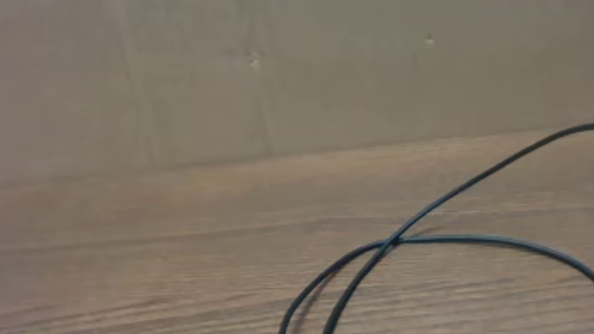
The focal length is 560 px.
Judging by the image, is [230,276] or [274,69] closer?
[230,276]

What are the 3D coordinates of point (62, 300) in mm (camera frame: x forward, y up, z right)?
(476, -111, -193)

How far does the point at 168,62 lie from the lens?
0.64 meters

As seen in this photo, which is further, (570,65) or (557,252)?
(570,65)

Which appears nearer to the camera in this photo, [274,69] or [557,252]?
[557,252]

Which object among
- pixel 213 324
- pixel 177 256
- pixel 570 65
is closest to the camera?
pixel 213 324

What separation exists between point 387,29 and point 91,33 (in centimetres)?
33.2

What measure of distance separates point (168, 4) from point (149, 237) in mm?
253

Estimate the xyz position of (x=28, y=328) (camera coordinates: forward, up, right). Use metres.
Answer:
(0.450, -0.126, -0.208)

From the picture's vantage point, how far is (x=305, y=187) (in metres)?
0.57

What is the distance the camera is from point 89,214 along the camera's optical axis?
2.023 ft

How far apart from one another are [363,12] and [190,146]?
260 mm

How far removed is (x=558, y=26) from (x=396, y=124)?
0.20 m

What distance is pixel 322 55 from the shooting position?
23.84 inches

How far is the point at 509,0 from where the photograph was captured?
0.55 m

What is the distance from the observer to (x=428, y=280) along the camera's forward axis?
40.1 centimetres

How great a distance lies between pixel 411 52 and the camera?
0.58m

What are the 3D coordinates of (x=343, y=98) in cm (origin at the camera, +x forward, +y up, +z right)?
(62.1, 7.7, 5.3)

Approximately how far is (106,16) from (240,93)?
0.551ft

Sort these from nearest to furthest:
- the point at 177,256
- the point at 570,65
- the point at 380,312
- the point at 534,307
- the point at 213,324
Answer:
the point at 534,307 → the point at 380,312 → the point at 213,324 → the point at 177,256 → the point at 570,65

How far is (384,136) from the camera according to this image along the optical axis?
630 mm

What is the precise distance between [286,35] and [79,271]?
0.31 metres

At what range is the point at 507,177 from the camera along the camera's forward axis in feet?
1.68
